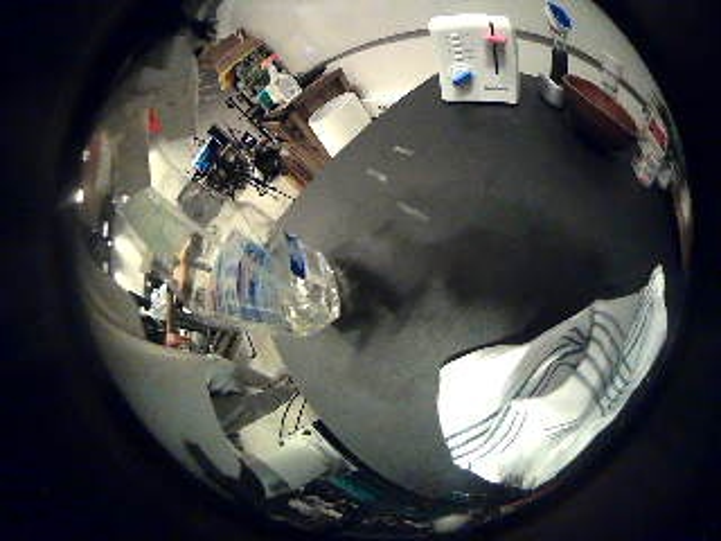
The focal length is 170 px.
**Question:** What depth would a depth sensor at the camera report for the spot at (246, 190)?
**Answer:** 253.7 cm.

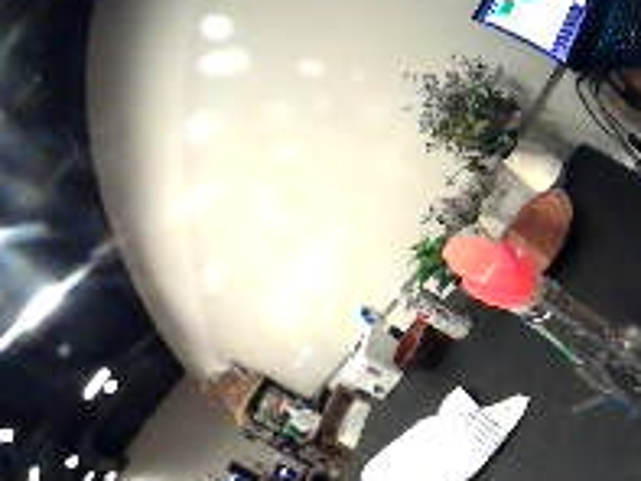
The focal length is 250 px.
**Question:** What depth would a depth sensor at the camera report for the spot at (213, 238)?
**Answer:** 147.1 cm.

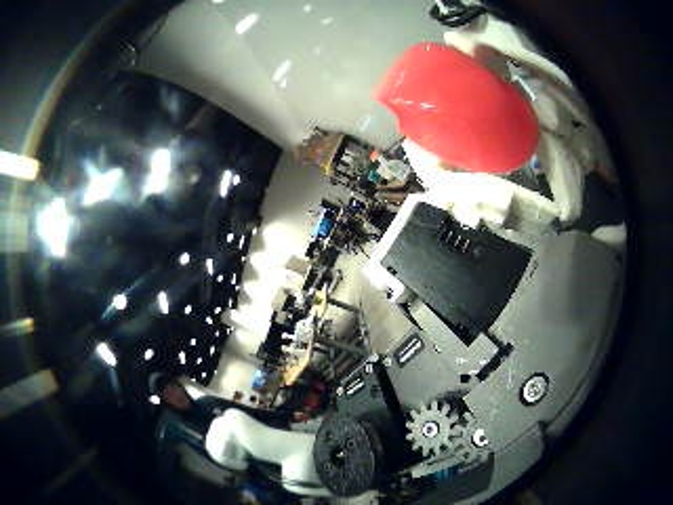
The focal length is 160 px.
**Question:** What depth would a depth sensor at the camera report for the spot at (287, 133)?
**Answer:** 275.3 cm.

